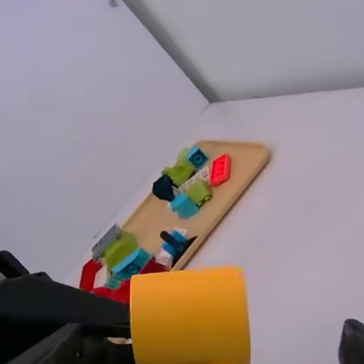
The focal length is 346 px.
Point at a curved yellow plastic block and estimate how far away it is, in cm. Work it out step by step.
Location: (189, 317)
Edge pixels: (132, 337), (249, 337)
Apparent span = 249 − 132 = 117 px
True span ≈ 3.1 cm
Distance from the camera = focal length × true span / apparent span = 346 × 3.1 / 117 = 9.2 cm
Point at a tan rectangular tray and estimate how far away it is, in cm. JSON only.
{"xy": [244, 160], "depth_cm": 56.6}
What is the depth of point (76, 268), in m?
0.76
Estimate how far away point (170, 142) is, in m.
0.84
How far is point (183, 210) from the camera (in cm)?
55.4
